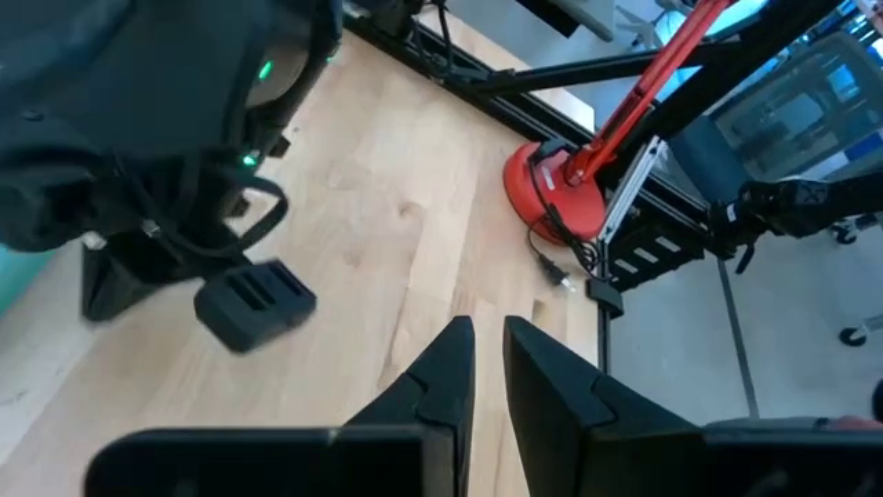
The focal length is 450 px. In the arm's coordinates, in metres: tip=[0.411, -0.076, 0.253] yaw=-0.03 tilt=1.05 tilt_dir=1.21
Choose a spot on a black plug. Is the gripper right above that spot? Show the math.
Black plug: pixel (556, 275)
Spot straight below the gripper: (268, 479)
Gap right in the picture ~ 0.266 m
Gap up in the picture ~ 0.227 m
Picture right, in the arm's axes = (cos(yaw), sin(yaw)) = (cos(-0.03), sin(-0.03)) = (1.000, -0.030)
Picture up, in the arm's axes = (-sin(yaw), cos(yaw)) = (0.030, 1.000)
Move = gap right * picture right + gap up * picture up = 0.266 * (1.000, -0.030) + 0.227 * (0.030, 1.000) = (0.273, 0.219) m
Target = tip + move = (0.411, -0.076) + (0.273, 0.219) = (0.684, 0.143) m
Distance to move = sqrt(0.273**2 + 0.219**2) = 0.350 m
Lined up (within 0.02 m)? 0.350 >= 0.02, so no
